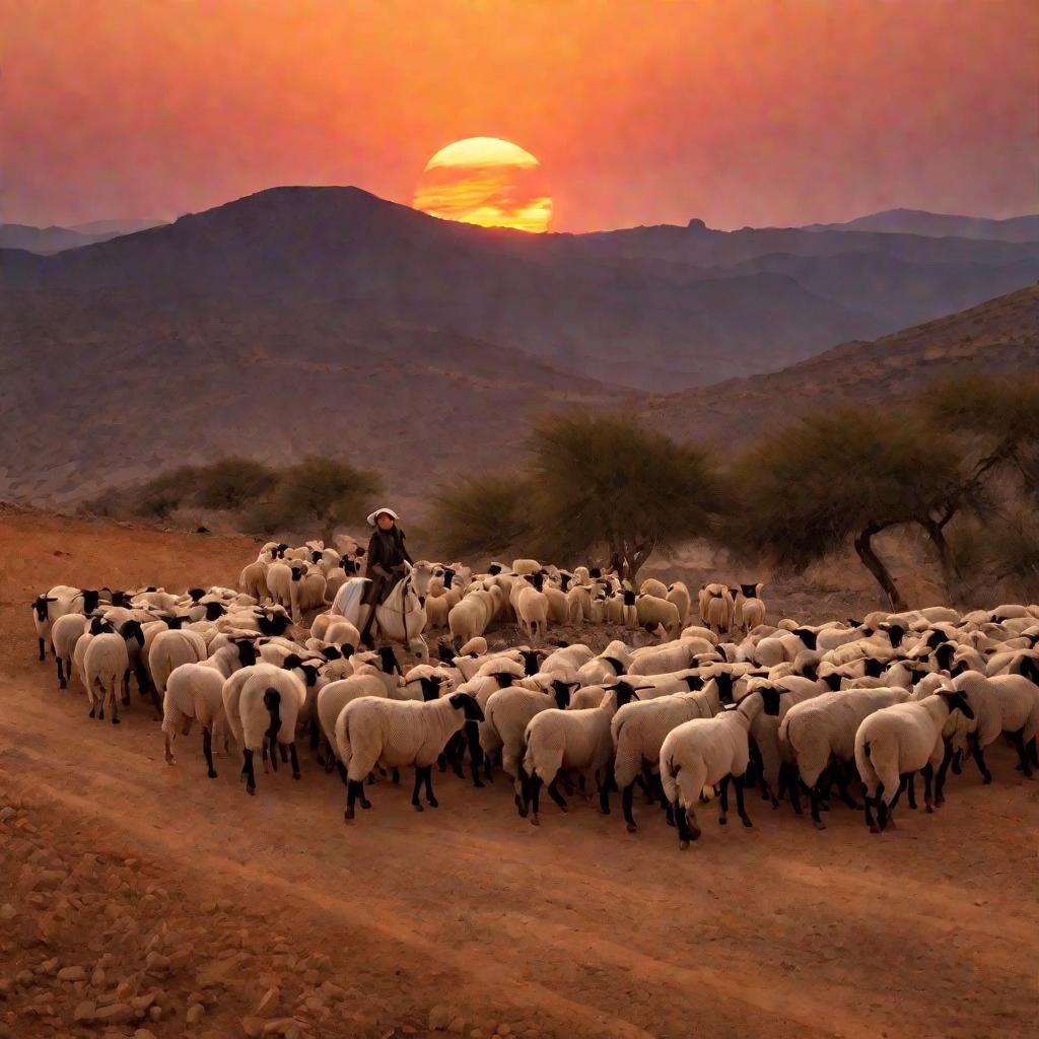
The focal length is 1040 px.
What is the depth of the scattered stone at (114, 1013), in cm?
545.7
